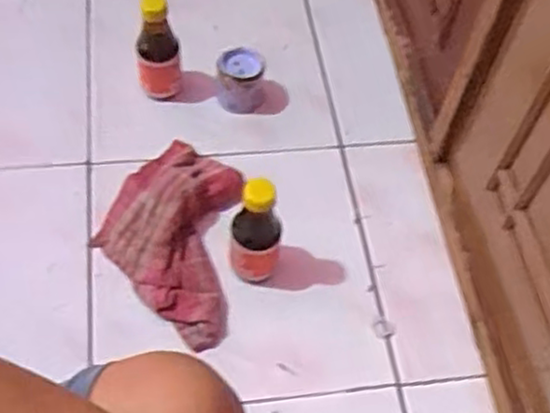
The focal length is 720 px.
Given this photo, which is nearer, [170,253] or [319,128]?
[170,253]

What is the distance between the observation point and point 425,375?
0.744m

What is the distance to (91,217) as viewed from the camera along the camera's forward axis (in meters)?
0.829

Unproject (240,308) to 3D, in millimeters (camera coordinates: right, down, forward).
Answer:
(-37, 111, 781)

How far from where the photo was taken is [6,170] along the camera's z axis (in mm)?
895

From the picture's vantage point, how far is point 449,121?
32.95 inches

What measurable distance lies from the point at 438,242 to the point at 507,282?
0.110m

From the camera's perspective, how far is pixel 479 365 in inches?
29.54

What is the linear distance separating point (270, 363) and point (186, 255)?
0.148 m

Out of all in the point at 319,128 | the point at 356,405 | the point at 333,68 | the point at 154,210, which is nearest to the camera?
the point at 356,405

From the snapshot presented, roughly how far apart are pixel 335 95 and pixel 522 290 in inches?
31.73

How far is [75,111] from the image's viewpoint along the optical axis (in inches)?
44.23

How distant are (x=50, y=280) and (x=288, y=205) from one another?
0.941 ft

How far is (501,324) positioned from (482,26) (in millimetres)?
307

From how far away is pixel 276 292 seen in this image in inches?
31.21

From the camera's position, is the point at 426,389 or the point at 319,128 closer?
the point at 426,389

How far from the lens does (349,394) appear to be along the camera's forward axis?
72.7cm

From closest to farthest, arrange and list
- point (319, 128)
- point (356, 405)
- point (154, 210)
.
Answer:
point (356, 405)
point (154, 210)
point (319, 128)

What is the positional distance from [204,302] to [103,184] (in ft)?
0.710

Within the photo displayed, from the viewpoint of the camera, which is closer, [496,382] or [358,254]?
[496,382]

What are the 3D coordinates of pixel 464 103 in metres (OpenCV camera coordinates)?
(0.211, -0.115, 0.807)

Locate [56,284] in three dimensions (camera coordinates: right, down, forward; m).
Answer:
(-0.248, 0.089, 0.817)

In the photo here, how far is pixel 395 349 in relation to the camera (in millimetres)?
757
